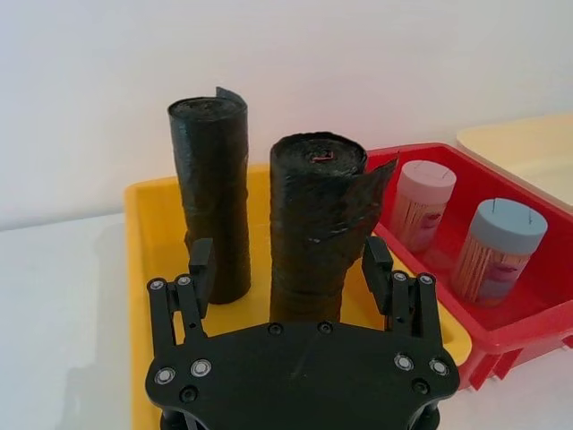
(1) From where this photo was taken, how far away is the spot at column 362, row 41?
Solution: 403 millimetres.
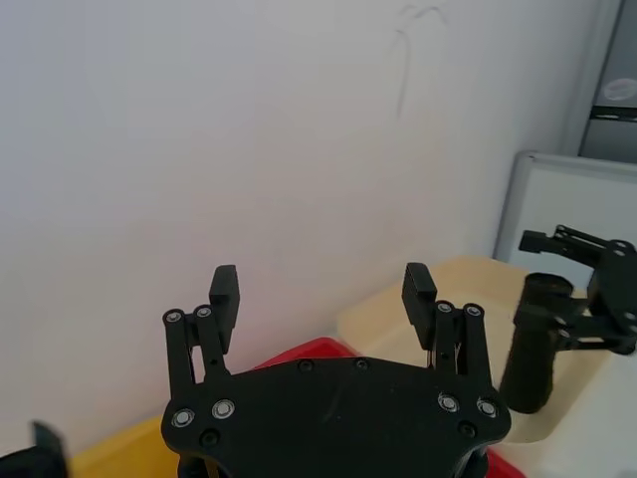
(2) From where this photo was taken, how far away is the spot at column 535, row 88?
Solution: 818 millimetres.
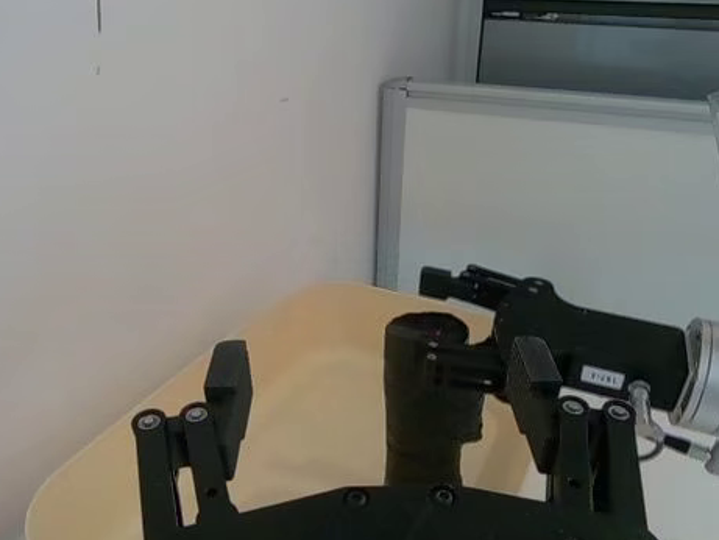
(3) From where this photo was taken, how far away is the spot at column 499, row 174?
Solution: 773 millimetres.
